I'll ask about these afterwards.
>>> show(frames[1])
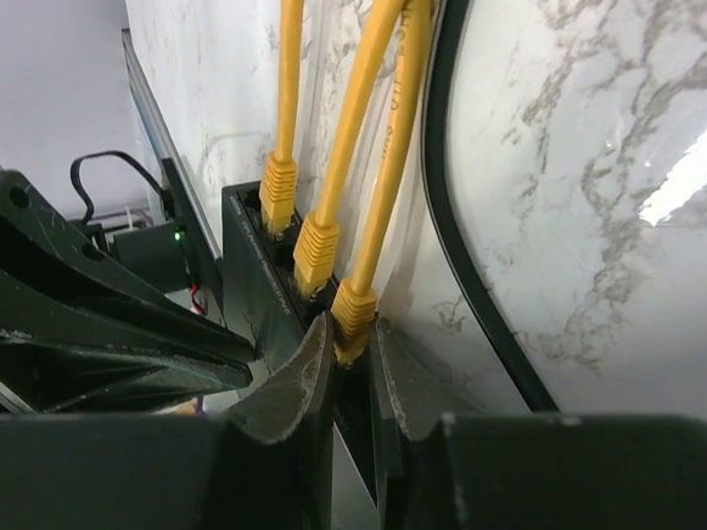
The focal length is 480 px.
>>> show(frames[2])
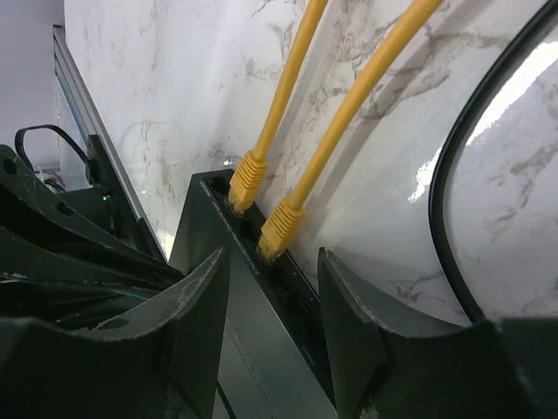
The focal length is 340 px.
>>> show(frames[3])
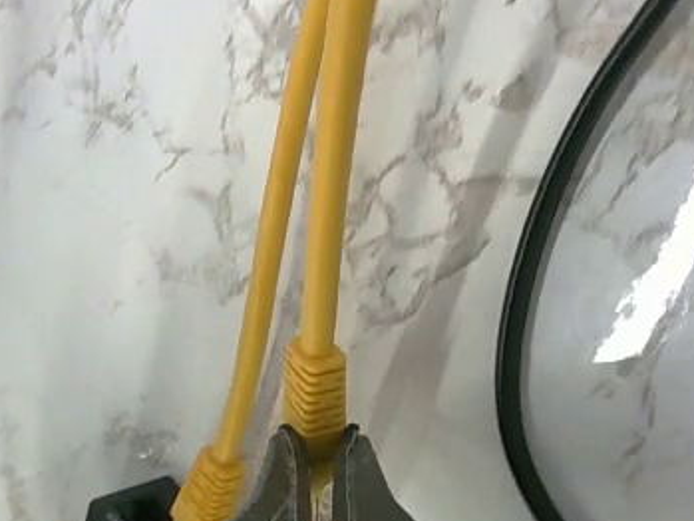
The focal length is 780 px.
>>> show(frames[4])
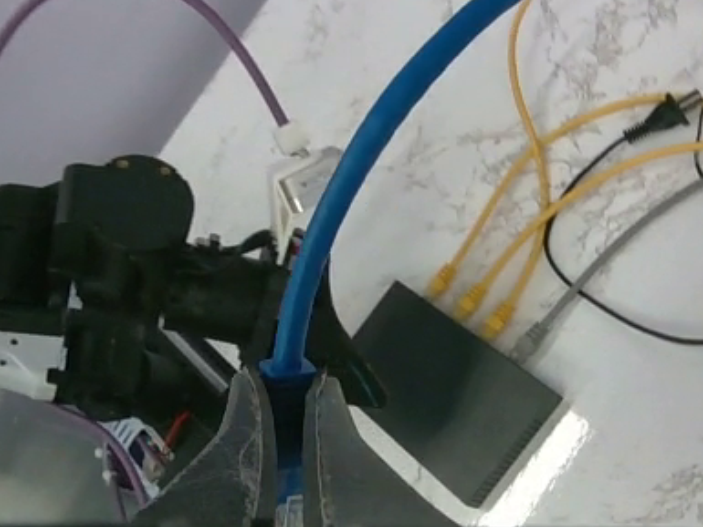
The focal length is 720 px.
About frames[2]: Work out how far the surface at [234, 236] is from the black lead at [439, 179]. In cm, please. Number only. 9.7
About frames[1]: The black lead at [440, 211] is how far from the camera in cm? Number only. 10.9
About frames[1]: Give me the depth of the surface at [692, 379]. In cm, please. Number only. 7.0
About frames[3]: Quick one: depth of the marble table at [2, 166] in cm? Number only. 26.5
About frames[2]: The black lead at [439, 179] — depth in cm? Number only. 10.5
